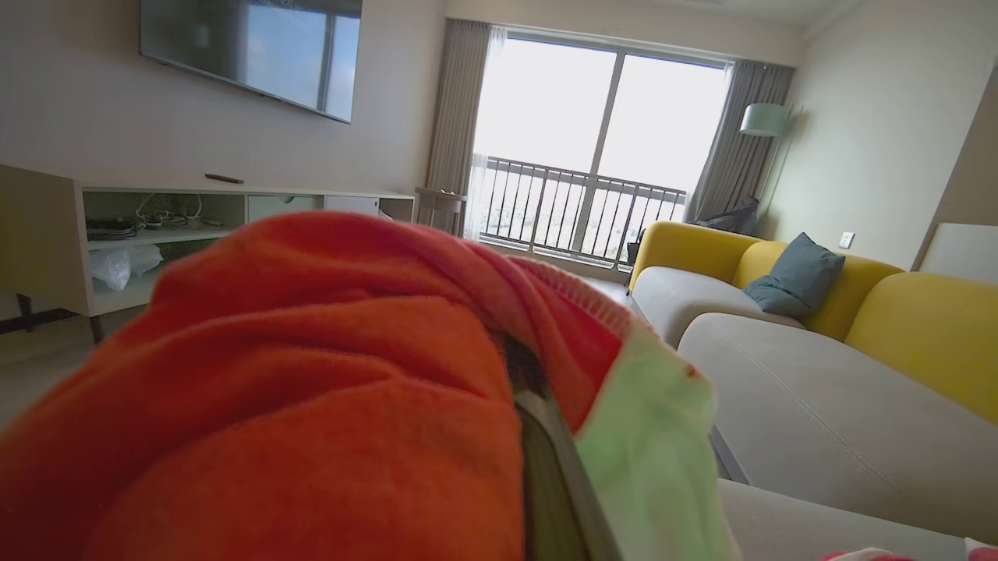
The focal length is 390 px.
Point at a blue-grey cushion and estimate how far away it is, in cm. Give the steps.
Location: (795, 285)
Edges: (767, 312), (829, 250)
Size in pixels = √((829 - 767)² + (312 - 250)²) = 88 px
True size ≈ 33.0 cm
Depth = focal length · true size / size in pixels = 390 · 33.0 / 88 = 146.2 cm
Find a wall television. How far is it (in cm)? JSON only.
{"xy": [250, 54], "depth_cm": 159.2}
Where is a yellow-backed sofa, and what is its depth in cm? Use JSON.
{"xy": [687, 241], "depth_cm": 250.1}
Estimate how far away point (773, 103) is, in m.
2.94
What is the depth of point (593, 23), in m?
3.09
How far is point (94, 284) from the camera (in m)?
1.06
